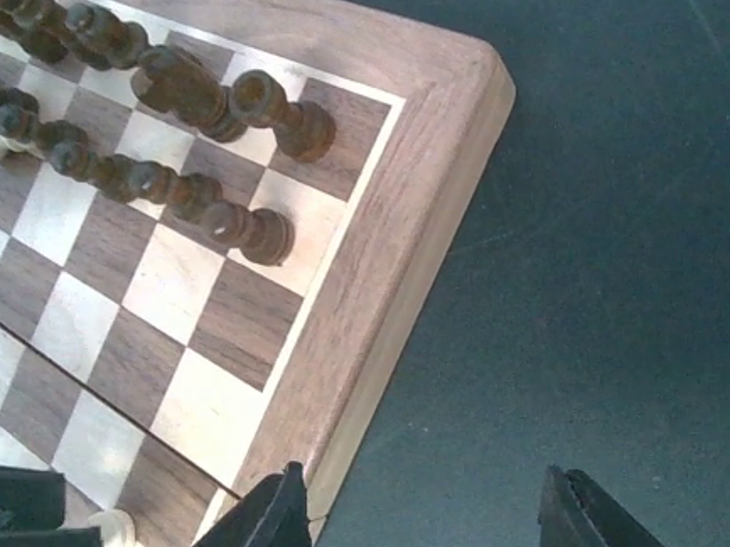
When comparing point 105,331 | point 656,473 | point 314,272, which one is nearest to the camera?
point 656,473

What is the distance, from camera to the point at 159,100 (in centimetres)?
18.1

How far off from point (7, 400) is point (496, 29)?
204 millimetres

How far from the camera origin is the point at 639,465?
6.53 inches

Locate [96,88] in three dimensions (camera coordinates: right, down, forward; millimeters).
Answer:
(-94, -65, 238)

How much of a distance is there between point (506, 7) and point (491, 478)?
0.461 feet

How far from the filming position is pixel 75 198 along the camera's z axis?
23.3cm

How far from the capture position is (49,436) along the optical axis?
0.221 meters

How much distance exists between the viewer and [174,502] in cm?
19.6

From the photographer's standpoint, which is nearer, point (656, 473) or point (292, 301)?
point (656, 473)

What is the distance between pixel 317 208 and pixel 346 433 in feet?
0.210

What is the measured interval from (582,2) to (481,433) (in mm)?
129

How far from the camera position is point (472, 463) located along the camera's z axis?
0.605 ft

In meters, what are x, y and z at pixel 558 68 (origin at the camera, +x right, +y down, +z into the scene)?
(0.057, -0.060, 0.191)

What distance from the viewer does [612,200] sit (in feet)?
0.587

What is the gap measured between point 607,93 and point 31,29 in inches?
7.05

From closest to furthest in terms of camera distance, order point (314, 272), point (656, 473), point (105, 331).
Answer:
point (656, 473), point (314, 272), point (105, 331)

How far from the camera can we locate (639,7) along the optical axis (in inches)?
7.23

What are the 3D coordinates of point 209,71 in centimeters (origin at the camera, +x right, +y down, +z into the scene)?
(-5.0, -6.5, 21.6)

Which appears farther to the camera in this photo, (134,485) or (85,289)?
(85,289)

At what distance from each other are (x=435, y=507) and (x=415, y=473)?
11mm

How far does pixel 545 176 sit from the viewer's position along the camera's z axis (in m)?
0.188

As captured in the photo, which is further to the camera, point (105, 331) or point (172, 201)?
point (105, 331)
